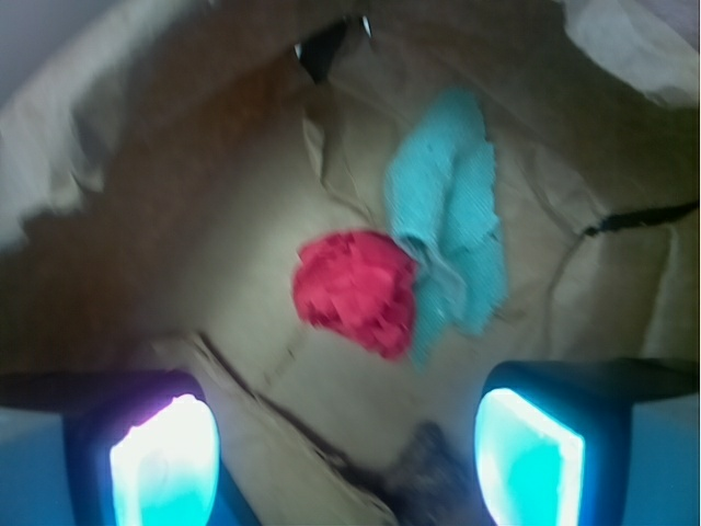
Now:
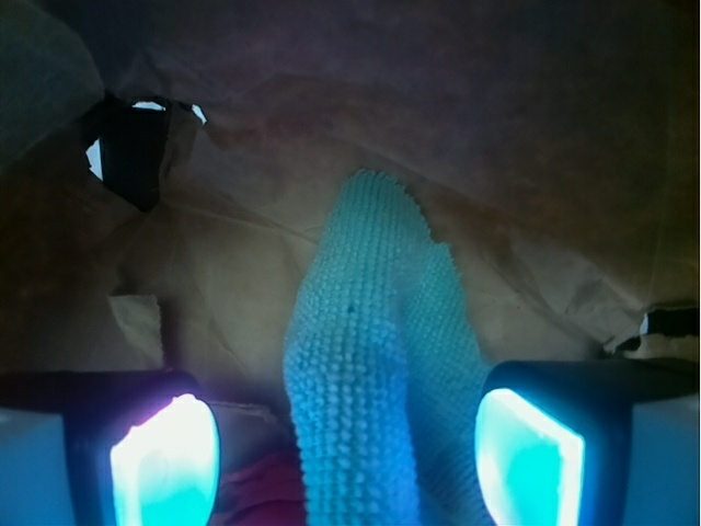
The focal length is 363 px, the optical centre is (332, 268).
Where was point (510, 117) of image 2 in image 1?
[544, 69]
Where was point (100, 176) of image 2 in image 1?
[298, 55]
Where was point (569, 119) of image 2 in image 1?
[573, 76]
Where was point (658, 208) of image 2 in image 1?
[616, 140]
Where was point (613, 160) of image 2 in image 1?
[594, 105]
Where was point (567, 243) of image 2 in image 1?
[570, 160]
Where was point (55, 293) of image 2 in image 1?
[259, 117]
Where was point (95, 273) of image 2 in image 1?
[281, 113]
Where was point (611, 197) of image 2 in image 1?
[593, 130]
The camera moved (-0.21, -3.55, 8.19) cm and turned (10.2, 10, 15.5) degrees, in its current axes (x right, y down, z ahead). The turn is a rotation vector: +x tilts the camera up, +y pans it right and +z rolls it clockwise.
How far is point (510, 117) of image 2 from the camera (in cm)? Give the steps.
In image 1: (544, 69)
Lens distortion: too large to triangulate
Estimated depth ≈ 7.9 cm
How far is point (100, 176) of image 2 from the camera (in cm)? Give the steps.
In image 1: (298, 55)
Lens distortion: too large to triangulate
Estimated depth ≈ 10.8 cm
